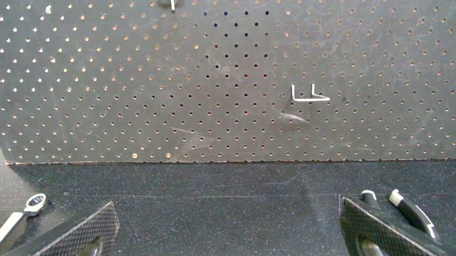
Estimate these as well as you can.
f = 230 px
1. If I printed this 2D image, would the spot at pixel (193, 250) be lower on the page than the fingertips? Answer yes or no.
Yes.
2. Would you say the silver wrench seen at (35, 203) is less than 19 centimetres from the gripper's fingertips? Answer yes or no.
No
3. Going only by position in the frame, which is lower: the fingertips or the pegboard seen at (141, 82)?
The fingertips are lower in the frame.
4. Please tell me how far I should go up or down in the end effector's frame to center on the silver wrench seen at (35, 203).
The gripper should go 144 millimetres down.
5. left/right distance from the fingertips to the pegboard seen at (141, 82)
My estimate is 128 millimetres to the left.
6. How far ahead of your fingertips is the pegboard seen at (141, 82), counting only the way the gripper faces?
The pegboard seen at (141, 82) is 235 millimetres ahead.
